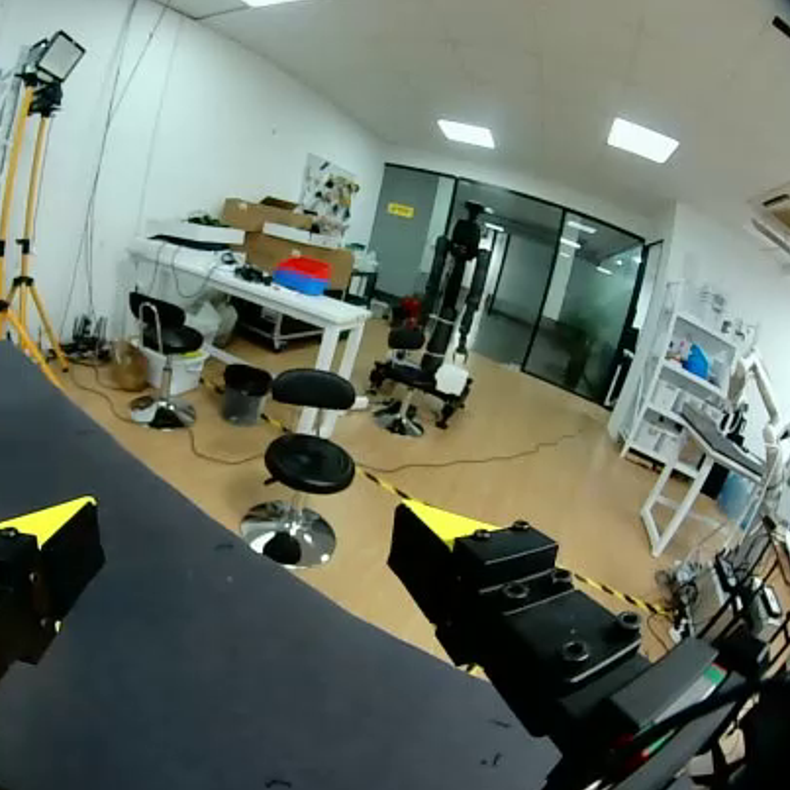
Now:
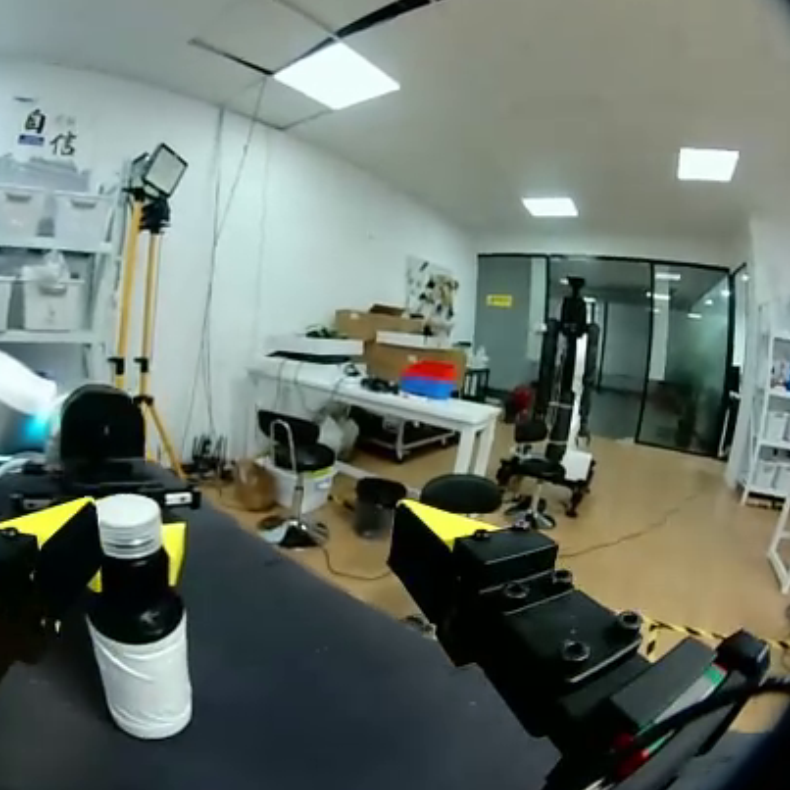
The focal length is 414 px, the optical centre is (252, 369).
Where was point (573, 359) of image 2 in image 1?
[459, 279]
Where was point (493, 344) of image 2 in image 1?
[385, 250]
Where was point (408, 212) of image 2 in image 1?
[317, 112]
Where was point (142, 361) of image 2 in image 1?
[23, 243]
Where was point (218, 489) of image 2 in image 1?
[95, 368]
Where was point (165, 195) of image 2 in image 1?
[59, 80]
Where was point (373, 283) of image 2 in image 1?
[269, 176]
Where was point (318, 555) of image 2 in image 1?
[184, 436]
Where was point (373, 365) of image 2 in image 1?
[253, 255]
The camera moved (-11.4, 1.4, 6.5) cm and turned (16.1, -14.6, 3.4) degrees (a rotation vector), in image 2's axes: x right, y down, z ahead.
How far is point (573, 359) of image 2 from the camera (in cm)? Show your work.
In image 1: (459, 279)
Lens distortion: too large to triangulate
Depth by eye: about 211.9 cm
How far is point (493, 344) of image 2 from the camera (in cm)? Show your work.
In image 1: (385, 250)
Lens distortion: too large to triangulate
Depth by eye: about 476.0 cm
